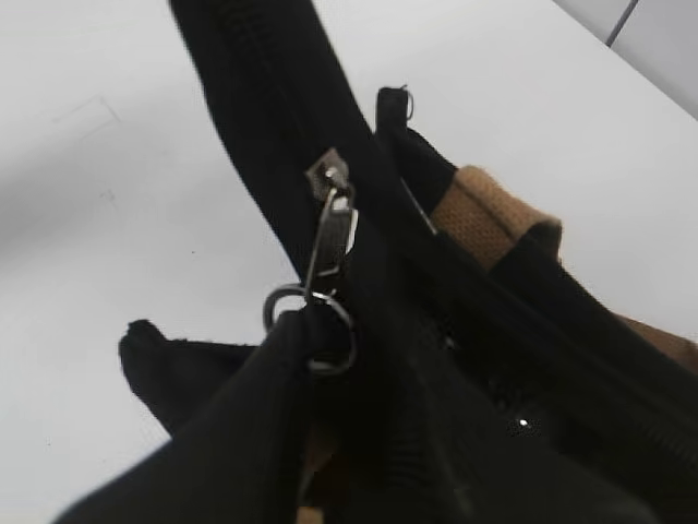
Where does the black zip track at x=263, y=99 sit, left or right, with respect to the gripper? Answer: left
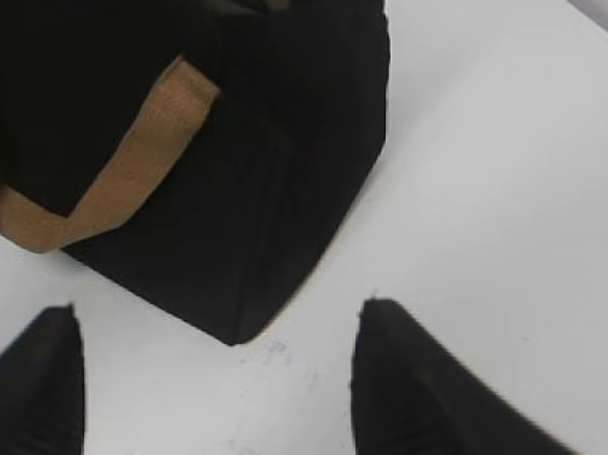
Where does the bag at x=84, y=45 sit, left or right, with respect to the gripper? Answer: left
